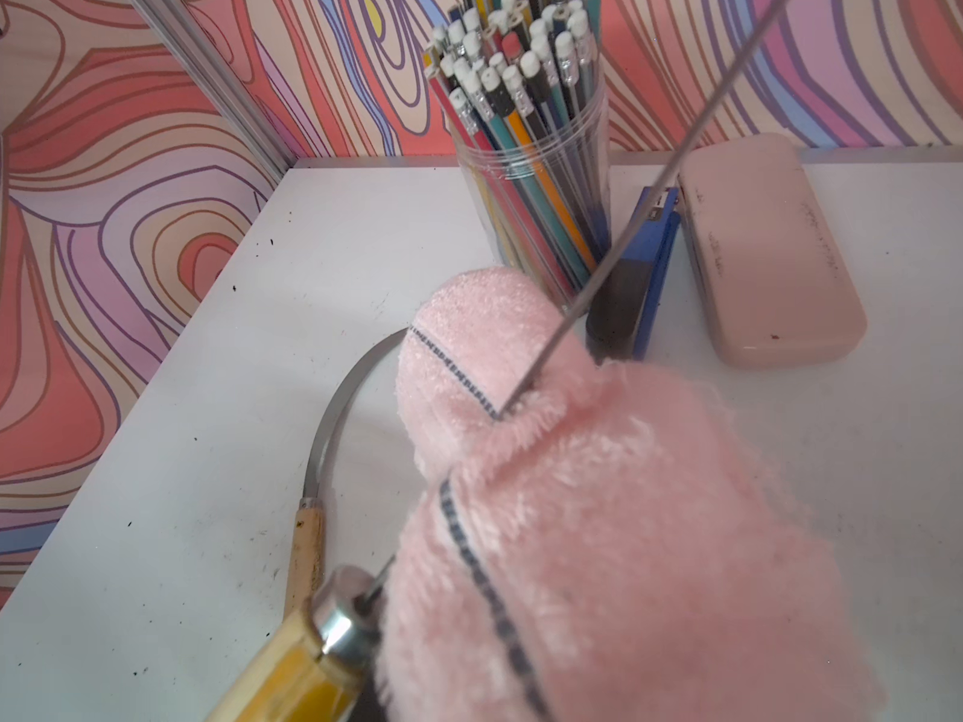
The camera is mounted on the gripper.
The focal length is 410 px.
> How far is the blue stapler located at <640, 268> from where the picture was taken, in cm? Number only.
26
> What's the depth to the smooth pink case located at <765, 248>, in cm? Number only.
26
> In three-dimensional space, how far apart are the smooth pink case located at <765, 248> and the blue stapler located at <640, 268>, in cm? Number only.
8
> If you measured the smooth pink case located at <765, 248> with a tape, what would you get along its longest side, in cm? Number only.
16
